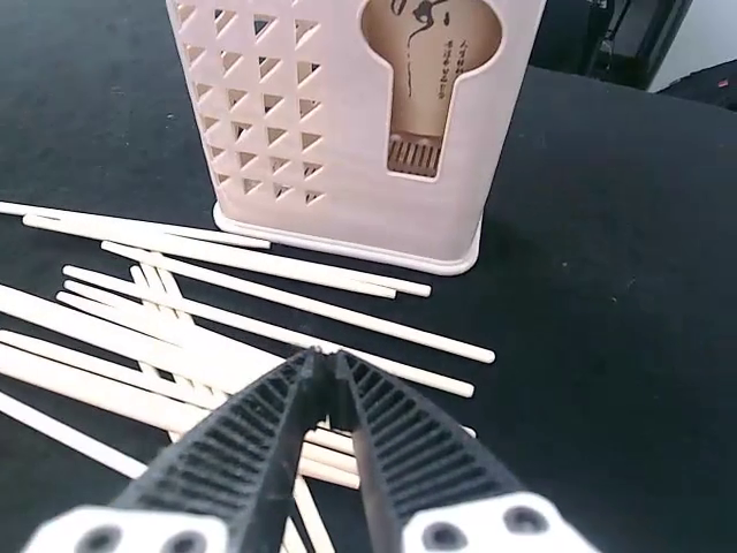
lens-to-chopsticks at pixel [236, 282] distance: 9.6 inches
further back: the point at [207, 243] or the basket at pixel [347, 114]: The point at [207, 243]
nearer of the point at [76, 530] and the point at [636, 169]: The point at [76, 530]
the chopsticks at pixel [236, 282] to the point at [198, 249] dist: 1.1 inches
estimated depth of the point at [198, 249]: 10.0 inches
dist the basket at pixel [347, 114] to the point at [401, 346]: 4.0 inches
